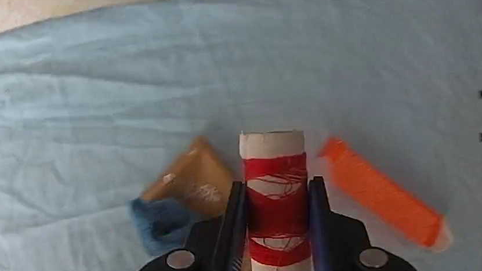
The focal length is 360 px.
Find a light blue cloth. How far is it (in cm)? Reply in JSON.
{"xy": [100, 90], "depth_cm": 20.4}
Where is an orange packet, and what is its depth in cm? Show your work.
Location: (384, 202)
Endpoints: (371, 213), (395, 181)
Size in the image = sqrt((395 - 371)^2 + (213 - 181)^2) = 40 px
True size ≈ 2.4 cm
Distance = focal length * true size / size in the image = 360 * 2.4 / 40 = 21.6 cm
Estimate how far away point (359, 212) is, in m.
0.215
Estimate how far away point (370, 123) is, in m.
0.234
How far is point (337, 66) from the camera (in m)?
0.239
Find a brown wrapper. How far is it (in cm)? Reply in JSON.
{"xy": [193, 173], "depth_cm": 19.2}
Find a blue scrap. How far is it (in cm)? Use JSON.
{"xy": [161, 222], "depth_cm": 16.4}
